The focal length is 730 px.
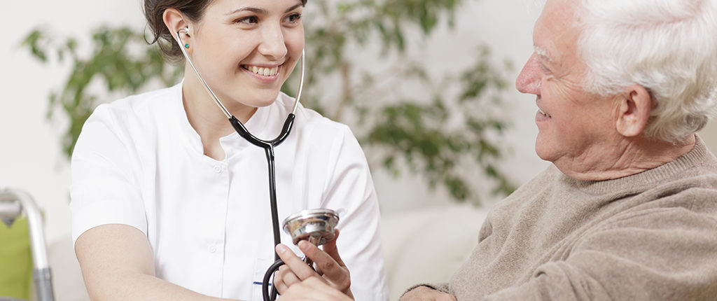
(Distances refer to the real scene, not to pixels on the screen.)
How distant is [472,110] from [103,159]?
6.91 ft

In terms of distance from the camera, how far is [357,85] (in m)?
3.23

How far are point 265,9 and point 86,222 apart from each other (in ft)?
1.62

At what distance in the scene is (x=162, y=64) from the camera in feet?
8.93

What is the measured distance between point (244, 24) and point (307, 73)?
67.2 inches

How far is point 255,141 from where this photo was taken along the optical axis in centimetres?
132

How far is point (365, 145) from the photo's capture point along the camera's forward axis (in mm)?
3070

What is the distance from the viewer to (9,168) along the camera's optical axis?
10.9 feet

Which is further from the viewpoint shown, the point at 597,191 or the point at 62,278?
the point at 62,278

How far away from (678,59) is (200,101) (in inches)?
34.7

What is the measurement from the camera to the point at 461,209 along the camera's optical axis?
261 cm

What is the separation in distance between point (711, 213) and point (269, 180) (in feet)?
2.39

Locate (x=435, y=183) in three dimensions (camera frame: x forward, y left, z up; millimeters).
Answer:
(3107, -327, -142)

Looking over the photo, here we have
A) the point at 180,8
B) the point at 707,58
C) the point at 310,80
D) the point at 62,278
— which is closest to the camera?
the point at 707,58

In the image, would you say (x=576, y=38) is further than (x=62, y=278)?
No

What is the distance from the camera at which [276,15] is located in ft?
4.27

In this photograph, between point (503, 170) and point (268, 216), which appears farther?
point (503, 170)

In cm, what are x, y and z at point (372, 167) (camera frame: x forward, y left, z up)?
(336, -6, -8)

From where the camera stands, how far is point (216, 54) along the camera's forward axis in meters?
1.31

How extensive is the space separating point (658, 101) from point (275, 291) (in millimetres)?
688

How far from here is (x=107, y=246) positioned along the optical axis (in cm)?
125

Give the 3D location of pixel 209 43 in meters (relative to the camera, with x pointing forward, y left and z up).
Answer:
(1.32, 0.27, 0.19)

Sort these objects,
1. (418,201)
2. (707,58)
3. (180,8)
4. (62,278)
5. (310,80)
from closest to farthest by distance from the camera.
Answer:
(707,58) → (180,8) → (62,278) → (310,80) → (418,201)
